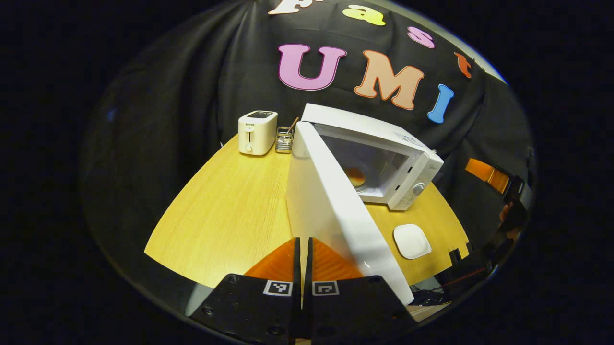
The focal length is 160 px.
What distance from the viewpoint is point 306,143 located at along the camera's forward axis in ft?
0.710

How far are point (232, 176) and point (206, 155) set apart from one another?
1.396 ft

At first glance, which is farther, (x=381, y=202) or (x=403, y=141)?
(x=381, y=202)

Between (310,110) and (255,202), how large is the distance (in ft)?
1.052

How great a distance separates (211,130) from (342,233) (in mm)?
849

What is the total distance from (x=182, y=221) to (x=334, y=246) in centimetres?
36.7

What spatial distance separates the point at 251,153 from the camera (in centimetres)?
56.3

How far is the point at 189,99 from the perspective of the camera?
439 millimetres

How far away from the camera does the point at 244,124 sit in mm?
499

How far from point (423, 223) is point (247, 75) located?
3.511 ft

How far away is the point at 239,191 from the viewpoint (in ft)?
1.332

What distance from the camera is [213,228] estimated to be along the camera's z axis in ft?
0.943

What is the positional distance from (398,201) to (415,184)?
0.084 metres

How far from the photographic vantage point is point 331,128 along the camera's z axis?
0.298 m

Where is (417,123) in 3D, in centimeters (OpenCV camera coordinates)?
(62.4, -33.3, 65.1)

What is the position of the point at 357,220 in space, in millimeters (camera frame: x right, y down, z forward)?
(43, 43, 118)

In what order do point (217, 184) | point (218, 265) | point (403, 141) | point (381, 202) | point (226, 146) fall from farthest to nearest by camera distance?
point (226, 146)
point (381, 202)
point (217, 184)
point (403, 141)
point (218, 265)

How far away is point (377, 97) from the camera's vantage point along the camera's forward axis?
0.598 meters

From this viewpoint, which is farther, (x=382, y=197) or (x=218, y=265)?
(x=382, y=197)

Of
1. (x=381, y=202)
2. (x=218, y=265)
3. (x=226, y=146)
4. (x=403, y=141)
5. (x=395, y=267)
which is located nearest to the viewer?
(x=395, y=267)

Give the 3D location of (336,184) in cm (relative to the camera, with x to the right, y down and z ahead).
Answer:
(3.1, 1.1, 15.3)

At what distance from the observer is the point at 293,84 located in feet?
2.026

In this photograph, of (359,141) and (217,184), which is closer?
(359,141)
